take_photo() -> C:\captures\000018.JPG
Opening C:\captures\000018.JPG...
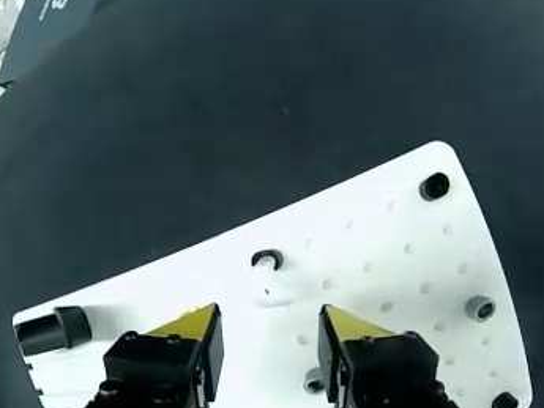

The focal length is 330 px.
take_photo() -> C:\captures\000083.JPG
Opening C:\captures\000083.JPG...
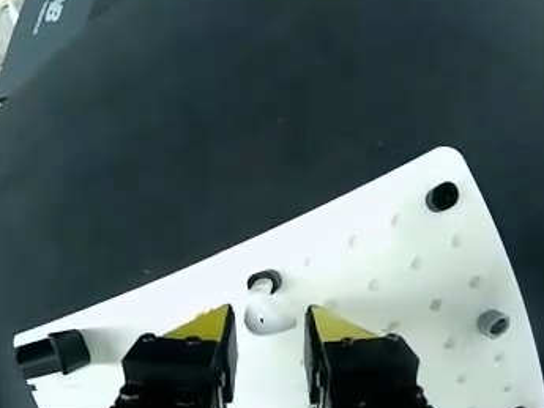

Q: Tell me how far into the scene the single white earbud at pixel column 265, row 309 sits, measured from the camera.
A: 131 mm
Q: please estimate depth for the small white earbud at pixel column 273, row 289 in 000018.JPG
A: 146 mm
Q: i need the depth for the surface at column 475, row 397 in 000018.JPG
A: 122 mm
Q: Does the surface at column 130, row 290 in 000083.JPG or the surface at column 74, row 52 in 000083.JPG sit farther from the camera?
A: the surface at column 74, row 52 in 000083.JPG
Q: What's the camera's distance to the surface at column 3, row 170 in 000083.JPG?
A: 201 mm
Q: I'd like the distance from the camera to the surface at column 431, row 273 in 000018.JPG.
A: 135 mm
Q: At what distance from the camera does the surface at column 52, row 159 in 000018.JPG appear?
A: 193 mm
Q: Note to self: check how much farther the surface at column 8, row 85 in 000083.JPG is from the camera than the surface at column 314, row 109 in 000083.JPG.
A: 235 mm
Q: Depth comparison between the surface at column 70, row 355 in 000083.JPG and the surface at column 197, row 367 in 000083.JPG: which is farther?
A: the surface at column 70, row 355 in 000083.JPG
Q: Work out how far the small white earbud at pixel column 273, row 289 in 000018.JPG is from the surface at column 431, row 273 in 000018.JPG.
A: 72 mm
